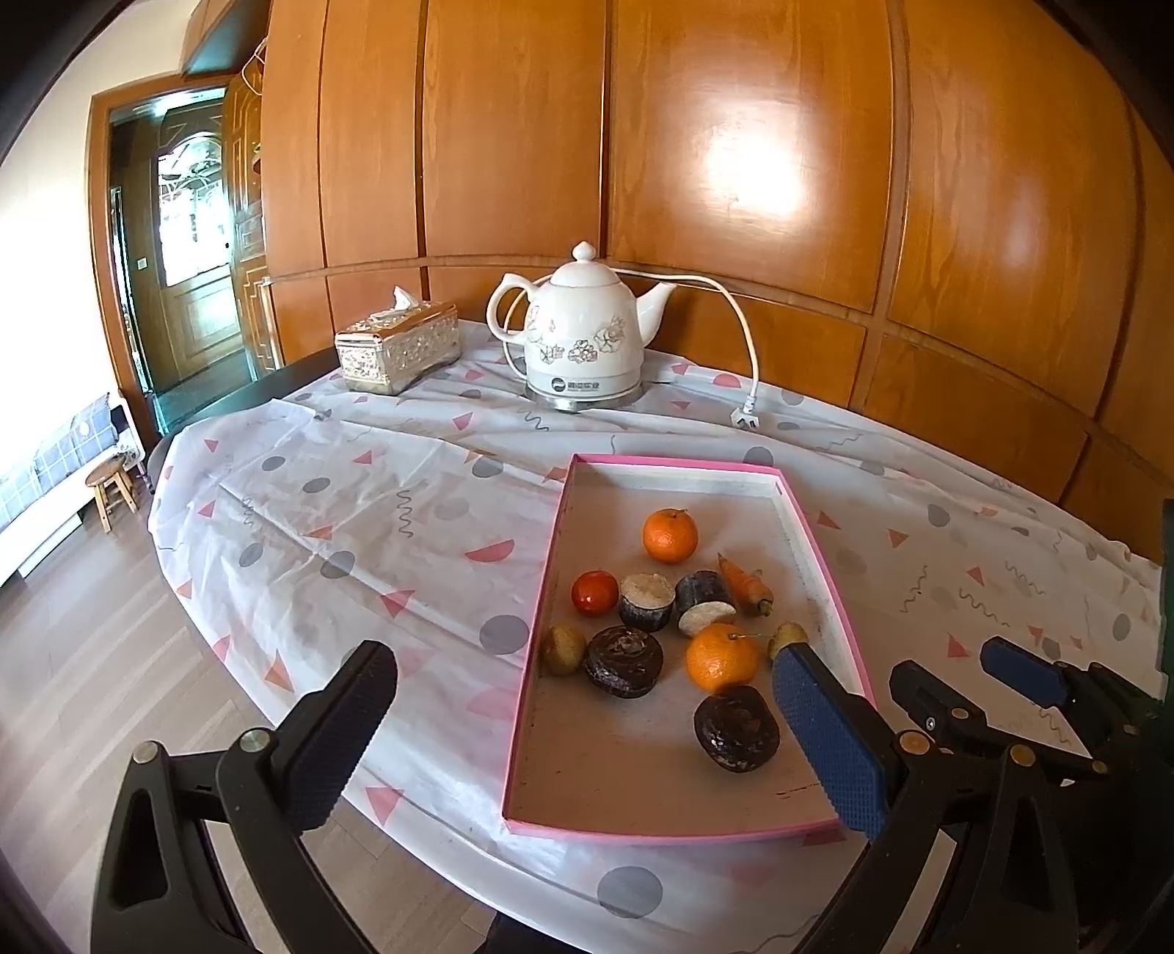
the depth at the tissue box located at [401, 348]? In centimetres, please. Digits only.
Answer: 57.2
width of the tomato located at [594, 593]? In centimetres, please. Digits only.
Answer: 2.9
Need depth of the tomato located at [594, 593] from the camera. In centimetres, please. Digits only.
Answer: 27.1
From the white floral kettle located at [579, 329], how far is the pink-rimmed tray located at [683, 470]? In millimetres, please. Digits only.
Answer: 213
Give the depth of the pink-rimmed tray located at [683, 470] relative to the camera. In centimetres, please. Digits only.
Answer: 38.7
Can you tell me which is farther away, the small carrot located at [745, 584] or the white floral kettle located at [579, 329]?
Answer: white floral kettle
